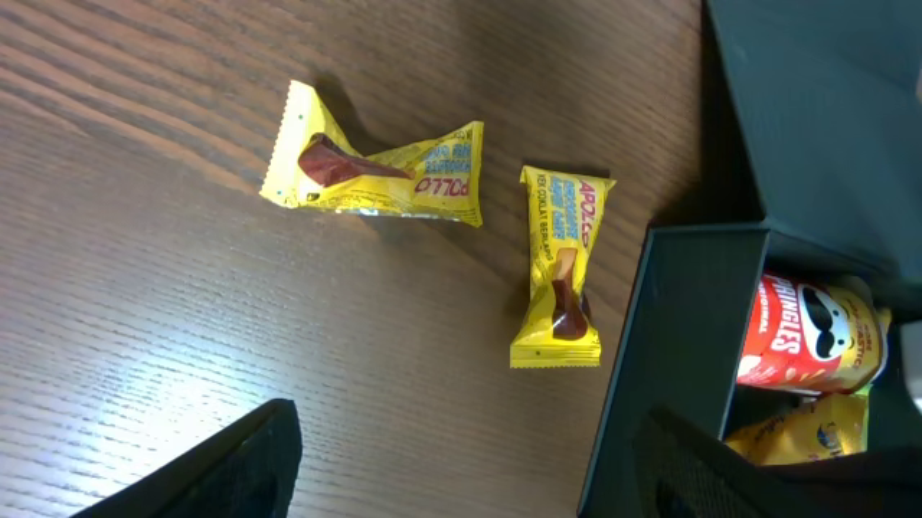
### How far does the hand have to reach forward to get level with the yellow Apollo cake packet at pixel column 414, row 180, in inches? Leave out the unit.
5.2

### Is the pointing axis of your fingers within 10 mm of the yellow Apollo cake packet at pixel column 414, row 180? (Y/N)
N

